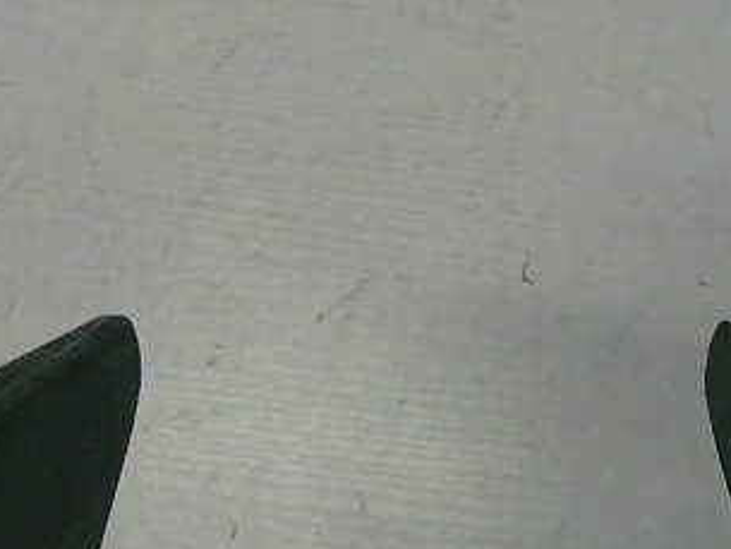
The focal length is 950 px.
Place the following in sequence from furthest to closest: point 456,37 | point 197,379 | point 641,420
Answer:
point 456,37 → point 197,379 → point 641,420

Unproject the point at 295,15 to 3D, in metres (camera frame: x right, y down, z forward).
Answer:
(-0.024, -0.092, 0.333)

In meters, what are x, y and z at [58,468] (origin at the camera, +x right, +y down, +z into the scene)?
(-0.038, 0.024, 0.122)

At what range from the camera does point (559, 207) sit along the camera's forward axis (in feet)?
0.974

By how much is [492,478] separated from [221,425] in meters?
0.083

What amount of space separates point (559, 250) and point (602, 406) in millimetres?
50

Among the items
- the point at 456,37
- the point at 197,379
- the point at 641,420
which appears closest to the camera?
the point at 641,420

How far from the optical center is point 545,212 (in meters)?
0.297

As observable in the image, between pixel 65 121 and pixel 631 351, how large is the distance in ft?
0.677

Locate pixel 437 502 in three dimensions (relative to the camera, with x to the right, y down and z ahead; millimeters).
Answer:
(21, 65, 276)

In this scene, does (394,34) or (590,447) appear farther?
(394,34)

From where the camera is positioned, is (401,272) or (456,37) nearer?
(401,272)

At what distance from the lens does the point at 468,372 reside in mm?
285

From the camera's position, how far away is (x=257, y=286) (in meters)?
0.304

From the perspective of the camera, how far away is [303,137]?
318mm

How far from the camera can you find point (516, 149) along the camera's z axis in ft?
1.000

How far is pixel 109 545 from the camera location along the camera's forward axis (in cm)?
28.7

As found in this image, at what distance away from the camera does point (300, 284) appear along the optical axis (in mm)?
302

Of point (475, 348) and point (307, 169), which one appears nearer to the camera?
point (475, 348)

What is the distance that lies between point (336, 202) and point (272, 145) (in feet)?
0.103

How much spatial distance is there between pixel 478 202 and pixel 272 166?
0.229 feet

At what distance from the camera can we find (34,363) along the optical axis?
0.413ft
